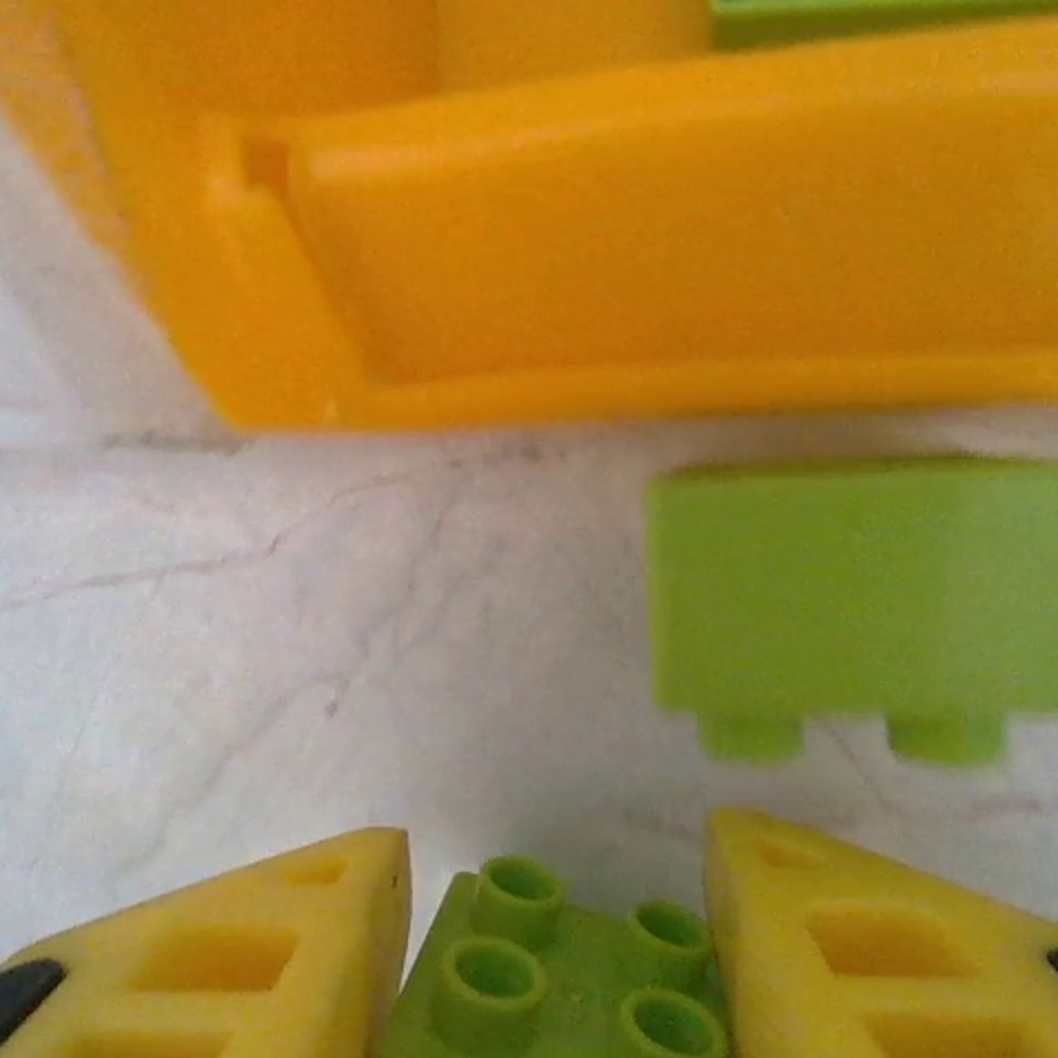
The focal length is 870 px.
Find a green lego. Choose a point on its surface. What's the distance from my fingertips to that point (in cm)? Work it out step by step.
Where the fingertips would meet: pixel (544, 861), depth ≈ 9.3 cm
Green lego: pixel (903, 591), depth ≈ 6.5 cm
Forward = object depth - fingertip depth = 6.5 - 9.3 = -2.8 cm
Right of the fingertips ≈ 2.6 cm
Down from the fingertips ≈ -3.1 cm
Distance = √(forward² + right² + down²) = √((-2.8)² + 2.6² + (-3.1)²) = 4.9 cm
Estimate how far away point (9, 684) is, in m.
0.124
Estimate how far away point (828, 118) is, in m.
0.050
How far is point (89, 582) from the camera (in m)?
0.119
